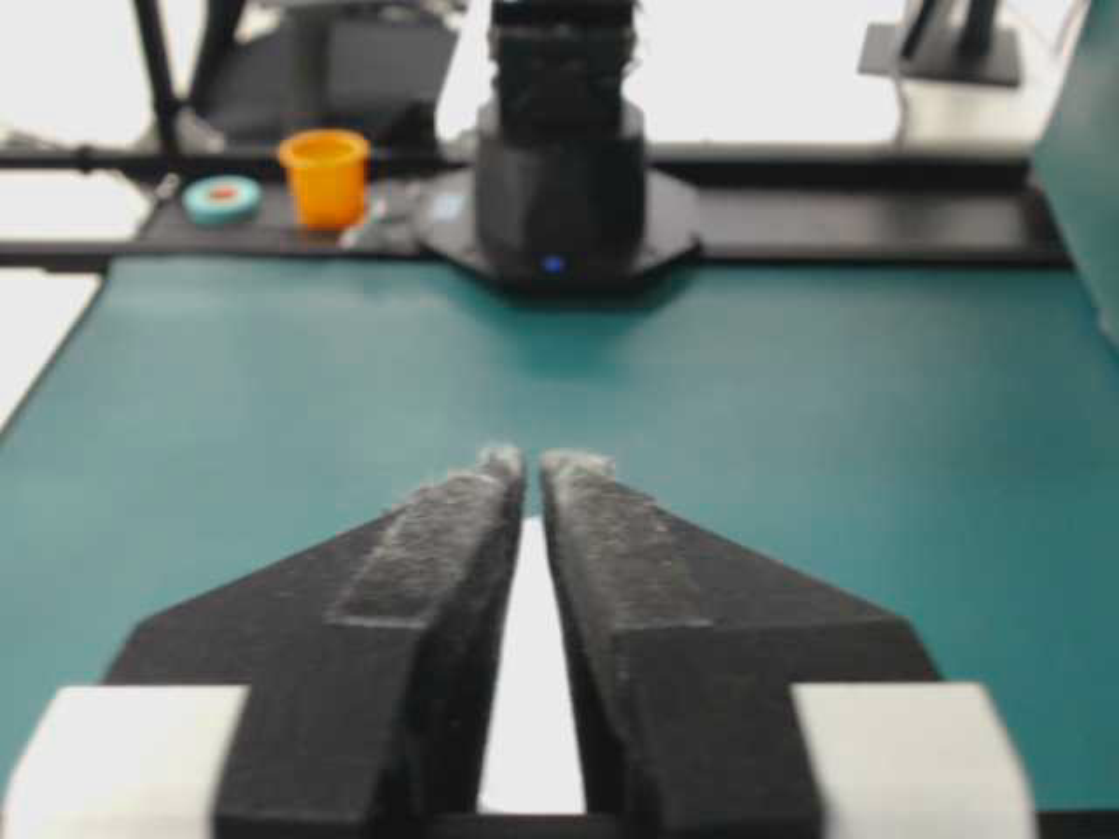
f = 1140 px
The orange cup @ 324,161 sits 87.4cm from the camera.
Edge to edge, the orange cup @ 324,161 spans 5.9cm.
